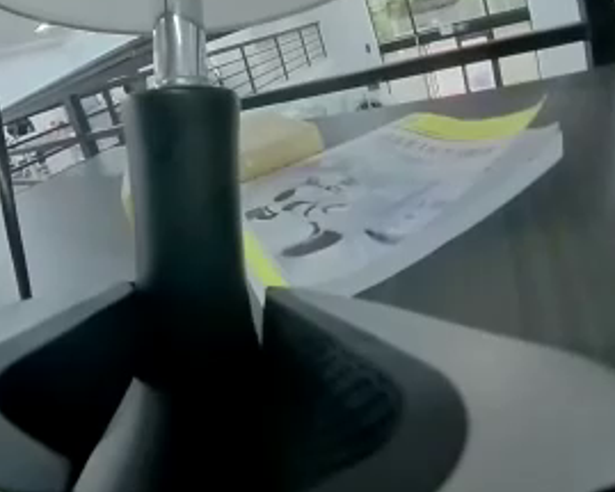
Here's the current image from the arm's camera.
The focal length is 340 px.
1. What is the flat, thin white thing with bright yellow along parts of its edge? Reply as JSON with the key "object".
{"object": "printed sheet of paper"}
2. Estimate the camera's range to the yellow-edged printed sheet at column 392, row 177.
It's roughly 288 millimetres from the lens.
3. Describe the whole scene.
A dark upright post with a shiny metal rod at its top stands close to the camera, with dark gripper parts at the bottom. Behind it, a printed sheet with yellow edges lies on a grey surface next to a pale yellow item. Railings and a bright interior with windows are visible in the background.
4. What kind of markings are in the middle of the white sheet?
Dark curved shapes
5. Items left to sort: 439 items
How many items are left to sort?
439 items
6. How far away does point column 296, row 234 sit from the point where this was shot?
It's roughly 256 millimetres from the lens.
